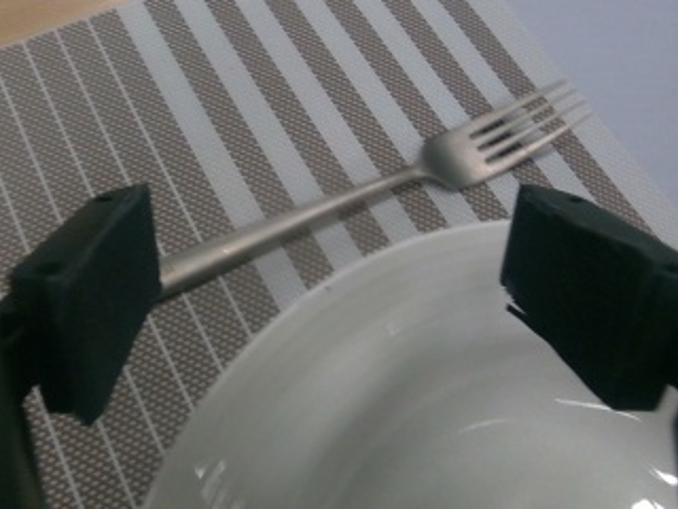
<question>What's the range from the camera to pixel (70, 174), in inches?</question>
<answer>about 5.8 inches</answer>
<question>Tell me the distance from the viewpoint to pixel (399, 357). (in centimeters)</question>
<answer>about 11.9 centimeters</answer>
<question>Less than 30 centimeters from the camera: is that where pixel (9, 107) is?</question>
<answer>yes</answer>
